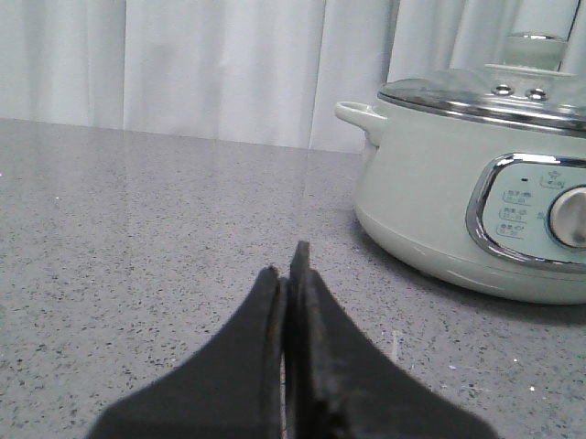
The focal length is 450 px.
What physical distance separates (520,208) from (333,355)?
0.252m

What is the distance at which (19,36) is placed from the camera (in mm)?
695

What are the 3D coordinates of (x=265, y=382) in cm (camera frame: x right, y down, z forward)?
(-0.4, 2.8, 6.9)

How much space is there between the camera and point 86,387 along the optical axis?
216 millimetres

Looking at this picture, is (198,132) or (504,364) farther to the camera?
(198,132)

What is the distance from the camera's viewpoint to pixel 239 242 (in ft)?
1.266

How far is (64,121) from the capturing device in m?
0.746

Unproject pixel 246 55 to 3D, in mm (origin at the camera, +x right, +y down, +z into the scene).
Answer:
(-76, -232, 725)

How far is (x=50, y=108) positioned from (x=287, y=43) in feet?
1.311

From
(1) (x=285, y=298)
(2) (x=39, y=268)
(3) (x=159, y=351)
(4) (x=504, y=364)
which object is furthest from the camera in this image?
(2) (x=39, y=268)

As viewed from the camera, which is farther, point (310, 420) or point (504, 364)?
point (504, 364)

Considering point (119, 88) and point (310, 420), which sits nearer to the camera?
point (310, 420)

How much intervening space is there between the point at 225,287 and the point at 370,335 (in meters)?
0.104

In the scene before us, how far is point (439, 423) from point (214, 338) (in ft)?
0.138

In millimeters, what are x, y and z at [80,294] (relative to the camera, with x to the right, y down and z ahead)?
(-137, 61, 289)

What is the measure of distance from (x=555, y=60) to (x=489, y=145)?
131 mm

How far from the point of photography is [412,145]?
329mm

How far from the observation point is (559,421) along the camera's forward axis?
226mm

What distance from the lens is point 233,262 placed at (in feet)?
1.155

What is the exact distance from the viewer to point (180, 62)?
2.358 ft

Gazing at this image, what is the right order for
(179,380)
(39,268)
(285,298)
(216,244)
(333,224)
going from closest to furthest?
(179,380)
(285,298)
(39,268)
(216,244)
(333,224)

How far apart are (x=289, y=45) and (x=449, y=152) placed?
0.479m

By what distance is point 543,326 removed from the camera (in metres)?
0.309
